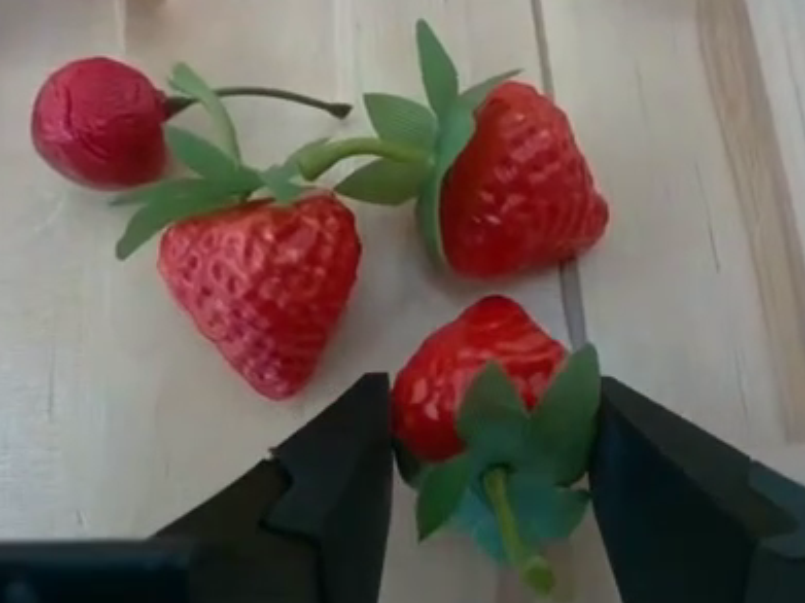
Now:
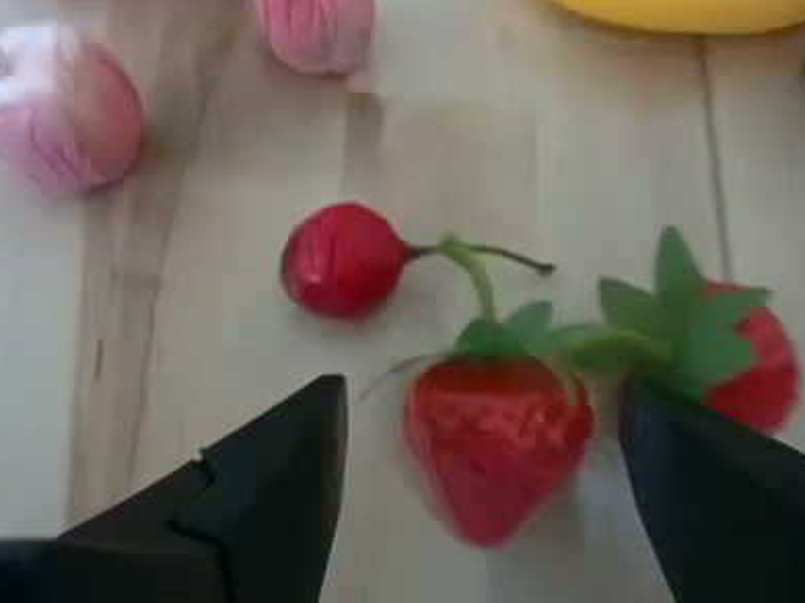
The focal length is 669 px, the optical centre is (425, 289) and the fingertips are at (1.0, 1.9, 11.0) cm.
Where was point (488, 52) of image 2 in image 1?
out of view
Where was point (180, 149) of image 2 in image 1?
out of view
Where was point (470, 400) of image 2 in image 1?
[209, 233]
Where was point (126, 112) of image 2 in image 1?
out of view
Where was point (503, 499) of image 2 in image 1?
[266, 338]
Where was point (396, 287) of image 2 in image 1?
[163, 143]
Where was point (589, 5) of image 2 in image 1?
out of view
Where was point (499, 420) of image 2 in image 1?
[229, 247]
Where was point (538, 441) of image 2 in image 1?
[268, 261]
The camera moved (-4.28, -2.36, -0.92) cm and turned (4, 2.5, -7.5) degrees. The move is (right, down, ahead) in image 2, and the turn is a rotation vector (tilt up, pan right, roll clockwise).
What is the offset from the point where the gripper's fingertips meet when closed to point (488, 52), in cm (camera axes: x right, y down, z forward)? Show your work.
In image 1: out of view, so can't triangulate
Depth ≈ 16.0 cm
Right of the camera = (x - centre x) · depth / focal length = (488 - 425) · 16.0 / 669 = 1.5 cm
Down from the camera = (y - centre y) · depth / focal length = (52 - 289) · 16.0 / 669 = -5.7 cm
Offset = (right, down, depth) - fingertips = (1.5, -5.7, 16.0) - (1.0, 1.9, 11.0) = (0.5, -7.6, 5.0) cm
If I closed now, would that point be between the fingertips? no
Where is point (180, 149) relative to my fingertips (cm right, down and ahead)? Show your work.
In image 1: out of view, so can't triangulate
Depth ≈ 14.5 cm
Right of the camera = (x - centre x) · depth / focal length = (180 - 425) · 14.5 / 669 = -5.3 cm
Down from the camera = (y - centre y) · depth / focal length = (149 - 289) · 14.5 / 669 = -3.0 cm
Offset = (right, down, depth) - fingertips = (-5.3, -3.0, 14.5) - (1.0, 1.9, 11.0) = (-6.3, -4.9, 3.5) cm
If I closed now, would that point be between the fingertips? no
